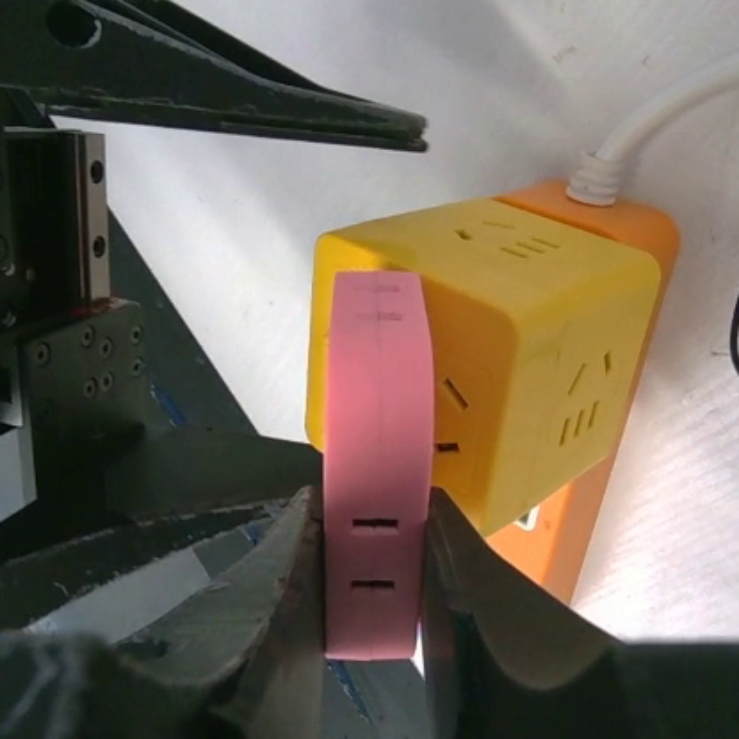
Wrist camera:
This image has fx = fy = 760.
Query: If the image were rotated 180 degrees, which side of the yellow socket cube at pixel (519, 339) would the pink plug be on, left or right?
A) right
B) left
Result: A
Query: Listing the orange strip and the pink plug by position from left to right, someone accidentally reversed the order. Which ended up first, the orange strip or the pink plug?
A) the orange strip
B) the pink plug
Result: A
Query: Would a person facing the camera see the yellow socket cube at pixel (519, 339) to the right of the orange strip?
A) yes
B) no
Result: A
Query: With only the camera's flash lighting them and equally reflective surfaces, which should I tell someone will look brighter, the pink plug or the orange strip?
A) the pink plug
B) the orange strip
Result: A
